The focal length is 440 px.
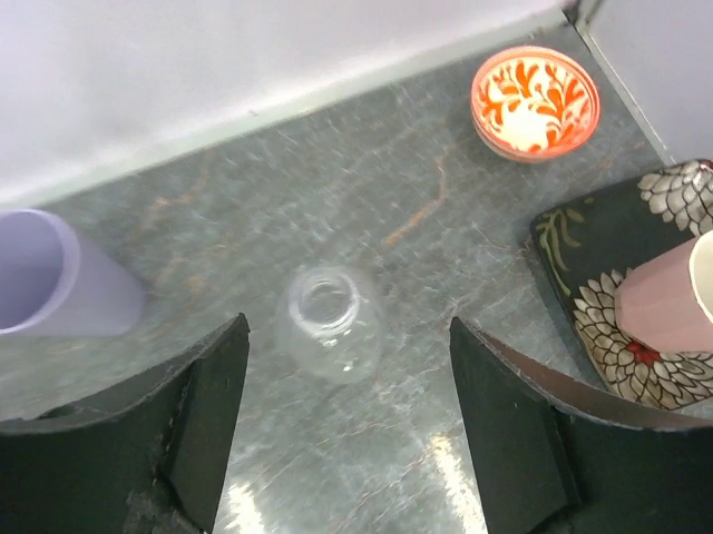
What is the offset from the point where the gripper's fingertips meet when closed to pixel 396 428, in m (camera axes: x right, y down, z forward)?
(0.038, 0.117, 0.223)

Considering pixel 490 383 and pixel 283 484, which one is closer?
pixel 490 383

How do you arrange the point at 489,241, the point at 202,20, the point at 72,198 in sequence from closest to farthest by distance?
the point at 202,20, the point at 489,241, the point at 72,198

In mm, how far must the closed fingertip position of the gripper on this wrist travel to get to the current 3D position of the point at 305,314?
58

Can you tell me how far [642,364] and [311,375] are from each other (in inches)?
11.22

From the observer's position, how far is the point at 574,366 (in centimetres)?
38.1

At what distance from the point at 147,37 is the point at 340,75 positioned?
0.198 meters

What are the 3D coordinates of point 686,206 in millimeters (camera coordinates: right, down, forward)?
(313, -58, 405)

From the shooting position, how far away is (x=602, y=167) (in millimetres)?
434

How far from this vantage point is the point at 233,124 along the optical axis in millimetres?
467

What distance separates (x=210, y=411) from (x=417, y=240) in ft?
1.085

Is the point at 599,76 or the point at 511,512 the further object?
the point at 599,76

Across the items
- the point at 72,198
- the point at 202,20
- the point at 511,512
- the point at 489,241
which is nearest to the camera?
the point at 511,512

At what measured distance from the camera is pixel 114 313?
0.355 meters

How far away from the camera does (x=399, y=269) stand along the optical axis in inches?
16.18

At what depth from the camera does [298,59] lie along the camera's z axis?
0.439 metres

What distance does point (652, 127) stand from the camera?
1.501 ft

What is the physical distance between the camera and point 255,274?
1.359 ft

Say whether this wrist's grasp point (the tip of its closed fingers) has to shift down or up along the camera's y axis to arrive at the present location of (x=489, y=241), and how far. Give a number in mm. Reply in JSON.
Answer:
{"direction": "up", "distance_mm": 46}

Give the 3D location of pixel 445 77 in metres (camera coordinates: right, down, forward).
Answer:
(0.098, -0.207, 0.470)

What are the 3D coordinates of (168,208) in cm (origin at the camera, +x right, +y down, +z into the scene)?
(-18.7, -6.0, 43.6)

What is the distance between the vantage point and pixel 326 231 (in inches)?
16.68

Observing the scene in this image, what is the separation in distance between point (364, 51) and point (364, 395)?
354 millimetres

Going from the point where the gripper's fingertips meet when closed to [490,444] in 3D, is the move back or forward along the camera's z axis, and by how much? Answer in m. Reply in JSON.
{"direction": "back", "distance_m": 0.044}

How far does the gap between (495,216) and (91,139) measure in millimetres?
407

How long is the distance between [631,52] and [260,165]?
1.396 feet

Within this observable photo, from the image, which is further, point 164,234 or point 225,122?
point 225,122
